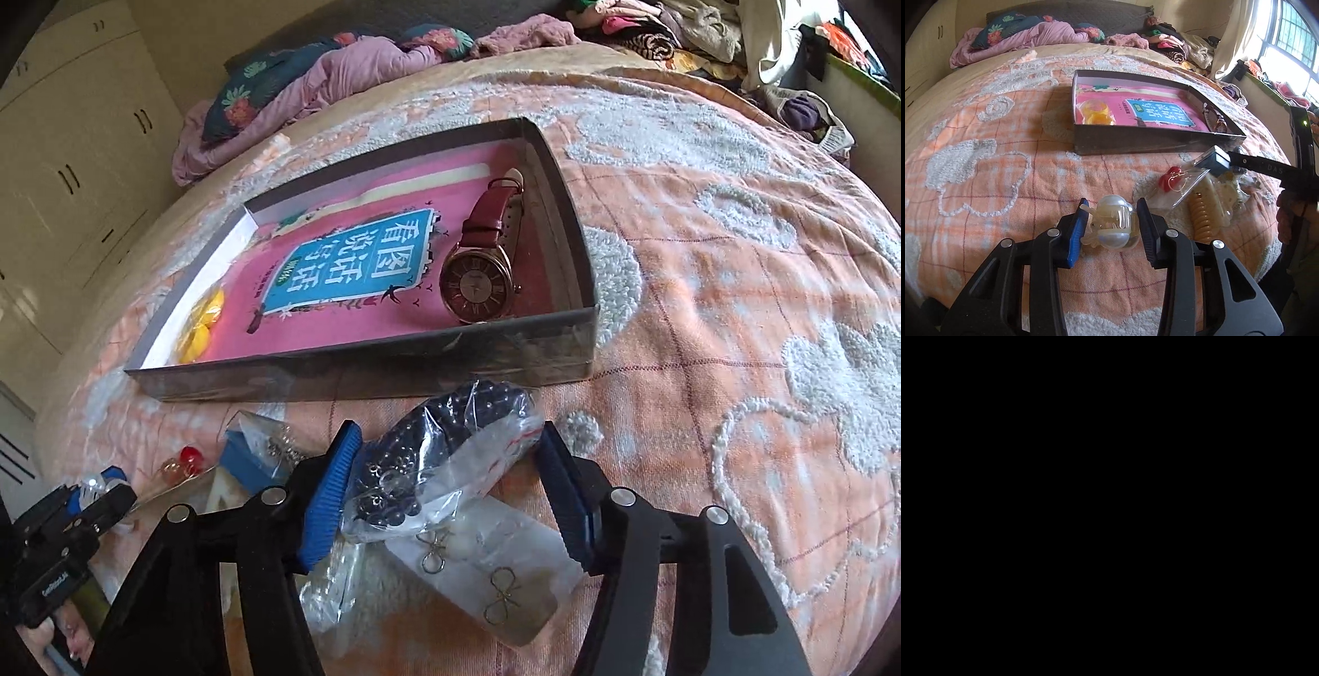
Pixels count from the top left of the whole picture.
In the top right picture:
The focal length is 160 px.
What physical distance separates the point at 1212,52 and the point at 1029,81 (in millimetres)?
1950

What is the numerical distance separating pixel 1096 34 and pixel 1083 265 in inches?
63.83

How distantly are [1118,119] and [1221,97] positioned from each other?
21.26 inches

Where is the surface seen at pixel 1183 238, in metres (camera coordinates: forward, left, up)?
(0.070, -0.037, -0.038)

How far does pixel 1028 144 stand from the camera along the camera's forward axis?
0.174 meters

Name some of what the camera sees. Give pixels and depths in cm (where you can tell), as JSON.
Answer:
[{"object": "bed", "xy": [996, 155], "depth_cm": 15.5}, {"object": "tan spiral tie", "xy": [1200, 219]}, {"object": "red earring", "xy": [1170, 178], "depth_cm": 15.2}]

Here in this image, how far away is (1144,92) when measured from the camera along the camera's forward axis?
1.098ft

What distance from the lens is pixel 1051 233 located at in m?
0.075

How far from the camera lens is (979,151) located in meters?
0.158

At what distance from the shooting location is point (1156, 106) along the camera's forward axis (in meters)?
0.287

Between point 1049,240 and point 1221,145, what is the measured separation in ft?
0.875

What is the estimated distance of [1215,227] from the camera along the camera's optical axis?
12.5cm

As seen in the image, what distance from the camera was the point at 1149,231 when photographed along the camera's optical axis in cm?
8.0

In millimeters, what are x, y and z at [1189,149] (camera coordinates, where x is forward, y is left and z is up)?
(206, -110, 22)

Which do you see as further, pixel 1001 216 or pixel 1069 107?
pixel 1069 107

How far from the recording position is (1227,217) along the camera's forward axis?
0.418 feet

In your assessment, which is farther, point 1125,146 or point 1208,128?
point 1208,128

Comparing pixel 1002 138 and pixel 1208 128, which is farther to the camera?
pixel 1208 128
